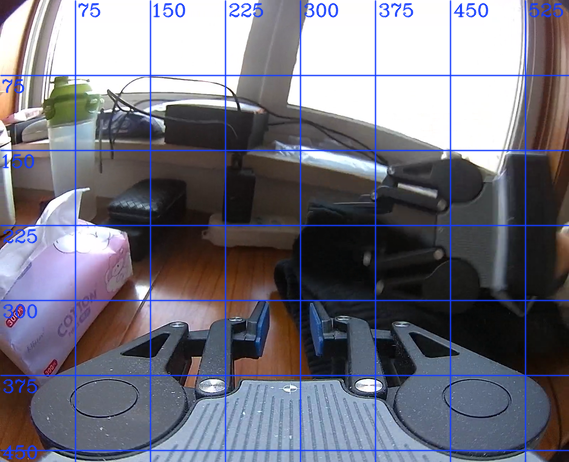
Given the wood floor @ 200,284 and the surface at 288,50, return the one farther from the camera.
the surface at 288,50

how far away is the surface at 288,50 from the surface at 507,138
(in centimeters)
approximately 54.5 cm

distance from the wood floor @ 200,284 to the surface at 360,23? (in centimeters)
approximately 50.2 cm

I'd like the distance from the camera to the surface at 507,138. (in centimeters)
approximately 45.1 cm

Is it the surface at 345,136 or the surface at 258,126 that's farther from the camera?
the surface at 345,136

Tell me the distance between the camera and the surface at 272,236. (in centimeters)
approximately 33.9 cm

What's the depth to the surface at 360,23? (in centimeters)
approximately 34.7 cm

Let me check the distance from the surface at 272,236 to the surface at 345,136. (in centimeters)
approximately 22.5 cm

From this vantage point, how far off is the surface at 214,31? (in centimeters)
approximately 35.9 cm

